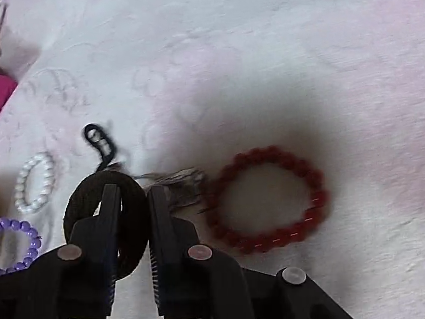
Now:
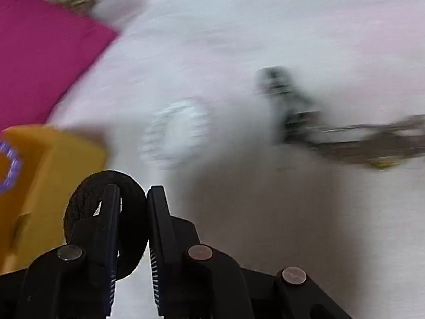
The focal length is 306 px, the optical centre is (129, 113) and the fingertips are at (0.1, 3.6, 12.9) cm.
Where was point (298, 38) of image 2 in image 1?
[117, 91]
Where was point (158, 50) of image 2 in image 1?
[32, 104]
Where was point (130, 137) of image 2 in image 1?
[10, 187]
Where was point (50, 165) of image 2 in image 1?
out of view
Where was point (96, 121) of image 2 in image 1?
out of view
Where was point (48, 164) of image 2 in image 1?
out of view
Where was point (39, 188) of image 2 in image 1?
out of view
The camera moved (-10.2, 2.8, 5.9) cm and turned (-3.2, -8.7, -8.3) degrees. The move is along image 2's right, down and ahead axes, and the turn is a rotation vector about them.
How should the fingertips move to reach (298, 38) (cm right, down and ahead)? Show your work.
In image 1: (117, 91)
Lens distortion: too large to triangulate
Depth ≈ 21.6 cm
Right of the camera ≈ 13.8 cm
Down from the camera ≈ -6.1 cm
Offset = (right, down, depth) - fingertips = (13.8, -6.1, 21.6) - (0.1, 3.6, 12.9) = (13.7, -9.7, 8.7) cm
Between the fingers? no
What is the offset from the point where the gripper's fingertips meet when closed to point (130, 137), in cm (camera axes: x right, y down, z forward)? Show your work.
In image 1: (10, 187)
Lens distortion: too large to triangulate
Depth ≈ 31.1 cm
Right of the camera = (x - centre x) · depth / focal length = (130 - 129) · 31.1 / 306 = 0.1 cm
Down from the camera = (y - centre y) · depth / focal length = (137 - 113) · 31.1 / 306 = 2.4 cm
Offset = (right, down, depth) - fingertips = (0.1, 2.4, 31.1) - (0.1, 3.6, 12.9) = (0.0, -1.2, 18.2) cm
Between the fingers? no
